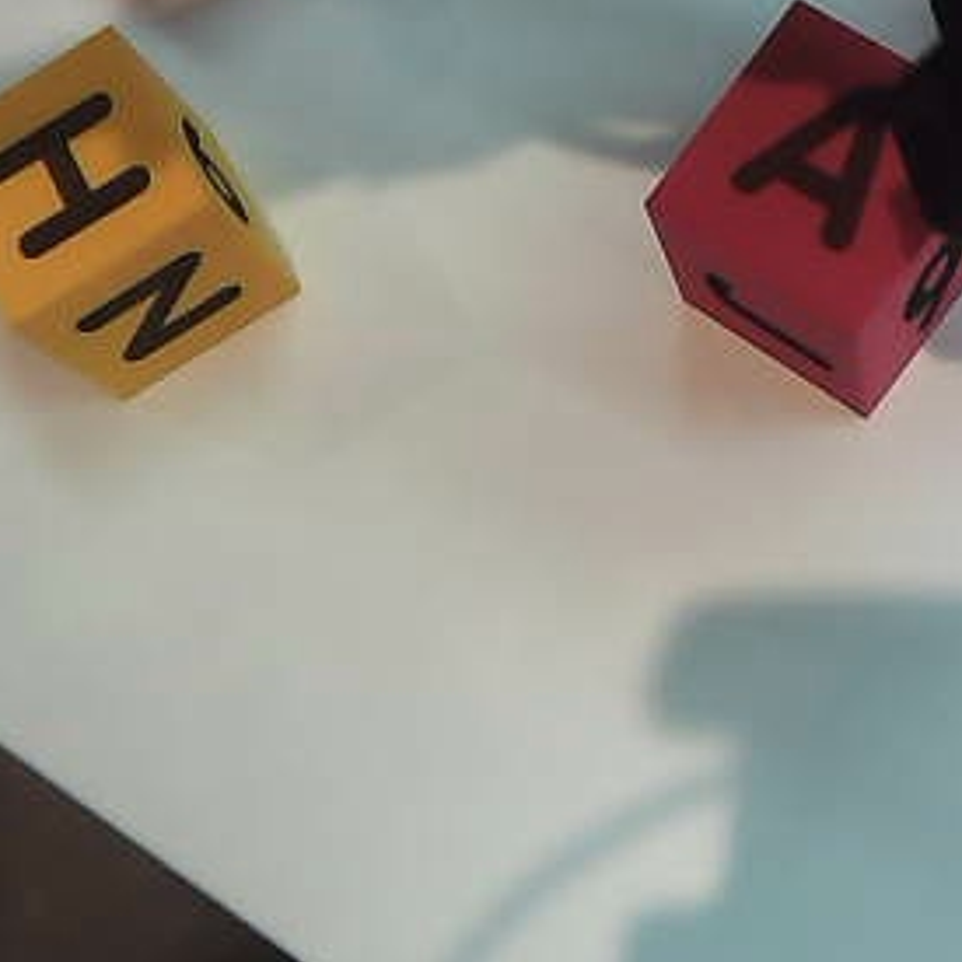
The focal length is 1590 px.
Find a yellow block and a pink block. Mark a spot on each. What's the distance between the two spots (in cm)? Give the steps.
Yellow block: pixel (106, 211), depth ~ 32.7 cm
Pink block: pixel (799, 243), depth ~ 29.6 cm
Difference across the image ~ 13.9 cm
Depth difference = 32.7 - 29.6 = 3.1 cm
Distance = sqrt(difference across the image**2 + depth difference**2) = sqrt(13.9**2 + 3.1**2) = 14.2 cm
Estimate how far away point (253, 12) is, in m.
0.393
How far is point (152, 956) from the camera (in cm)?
114.4
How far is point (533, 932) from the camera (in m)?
0.326
